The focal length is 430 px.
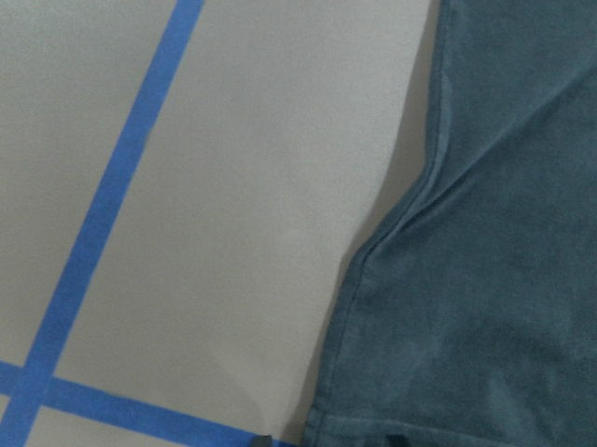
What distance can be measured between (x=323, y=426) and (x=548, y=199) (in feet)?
0.429

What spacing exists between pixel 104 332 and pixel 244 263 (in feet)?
0.179

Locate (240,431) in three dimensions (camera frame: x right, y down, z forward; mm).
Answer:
(-21, 73, 155)

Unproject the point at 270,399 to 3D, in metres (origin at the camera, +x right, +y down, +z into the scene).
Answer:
(-0.011, 0.063, 0.158)

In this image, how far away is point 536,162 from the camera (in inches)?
7.27

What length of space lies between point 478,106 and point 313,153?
0.241 ft

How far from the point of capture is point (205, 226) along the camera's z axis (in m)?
0.162

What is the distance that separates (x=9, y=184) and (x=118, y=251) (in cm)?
4.5

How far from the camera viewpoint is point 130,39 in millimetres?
167

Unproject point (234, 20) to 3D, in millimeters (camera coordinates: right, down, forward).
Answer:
(-26, -83, 175)

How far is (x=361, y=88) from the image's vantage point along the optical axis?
7.06 inches

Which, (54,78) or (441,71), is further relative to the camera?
(441,71)

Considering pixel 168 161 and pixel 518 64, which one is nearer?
pixel 168 161

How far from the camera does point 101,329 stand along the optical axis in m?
0.152

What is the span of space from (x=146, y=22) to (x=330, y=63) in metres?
0.074

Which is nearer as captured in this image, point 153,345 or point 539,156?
point 153,345

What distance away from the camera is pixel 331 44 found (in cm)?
18.0

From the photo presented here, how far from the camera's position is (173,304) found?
6.17 inches

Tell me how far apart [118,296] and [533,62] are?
0.646 ft

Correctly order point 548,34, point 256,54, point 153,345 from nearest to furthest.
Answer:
point 153,345 < point 256,54 < point 548,34

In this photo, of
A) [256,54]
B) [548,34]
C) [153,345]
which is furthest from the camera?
[548,34]

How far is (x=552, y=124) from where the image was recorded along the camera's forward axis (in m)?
0.188

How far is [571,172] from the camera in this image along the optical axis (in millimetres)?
187
